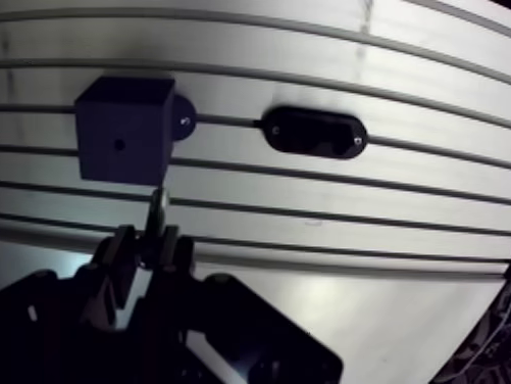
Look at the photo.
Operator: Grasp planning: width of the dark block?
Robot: 7.9 cm
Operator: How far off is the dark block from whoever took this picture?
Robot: 29.4 cm
